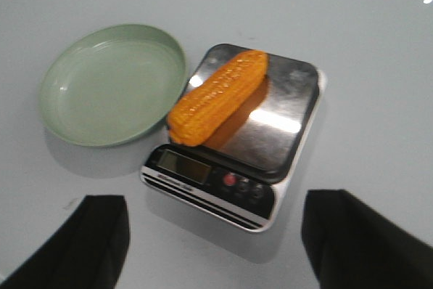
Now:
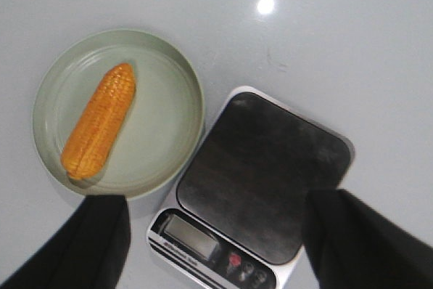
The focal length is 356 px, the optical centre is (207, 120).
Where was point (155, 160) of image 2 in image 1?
[148, 117]
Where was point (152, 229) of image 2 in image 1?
[146, 164]
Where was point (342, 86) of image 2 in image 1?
[306, 44]
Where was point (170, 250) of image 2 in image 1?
[164, 181]
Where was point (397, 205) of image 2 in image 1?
[378, 121]
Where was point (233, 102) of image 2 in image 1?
[213, 52]
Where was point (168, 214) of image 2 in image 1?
[161, 150]
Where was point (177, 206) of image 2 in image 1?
[169, 143]
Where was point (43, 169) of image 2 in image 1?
[45, 146]
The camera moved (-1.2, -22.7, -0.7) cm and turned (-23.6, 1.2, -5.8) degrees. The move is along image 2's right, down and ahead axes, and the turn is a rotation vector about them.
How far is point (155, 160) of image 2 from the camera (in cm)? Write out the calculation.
Match in image 1: (148, 117)
Lens distortion: small
With the camera's turn undone = (148, 117) rotated by (23.6, -1.2, 5.8) degrees = (143, -47)
Disparity in y = -47 − 160 = -207 px
Pixels from centre = -47 − 120 = -167 px
Depth = (focal length × move down − pixels from centre × move ahead) ÷ disparity = (356 × (-22.7) − (-167) × (-0.7)) ÷ (-207) = (-8081.2 − 116.9) ÷ (-207) = -8198.1 ÷ (-207) = 39.6 cm
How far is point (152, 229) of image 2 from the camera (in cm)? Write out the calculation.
Match in image 1: (146, 164)
Lens distortion: small
With the camera's turn undone = (146, 164) rotated by (23.6, -1.2, 5.8) degrees = (139, 7)
Disparity in y = 7 − 229 = -222 px
Pixels from centre = 7 − 120 = -113 px
Depth = (focal length × move down − pixels from centre × move ahead) ÷ disparity = (356 × (-22.7) − (-113) × (-0.7)) ÷ (-222) = (-8081.2 − 79.1) ÷ (-222) = -8160.3 ÷ (-222) = 36.8 cm
